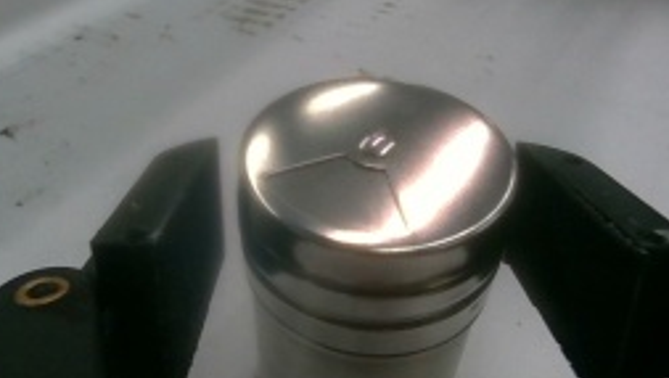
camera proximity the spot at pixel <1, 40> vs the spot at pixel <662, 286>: the spot at pixel <662, 286>
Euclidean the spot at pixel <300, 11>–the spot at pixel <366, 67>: 6 centimeters
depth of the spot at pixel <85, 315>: 6 centimeters
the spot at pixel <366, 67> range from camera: 26 centimeters
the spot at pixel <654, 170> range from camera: 21 centimeters
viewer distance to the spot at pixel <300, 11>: 30 centimeters
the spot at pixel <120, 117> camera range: 22 centimeters
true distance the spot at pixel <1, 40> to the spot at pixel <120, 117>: 9 centimeters
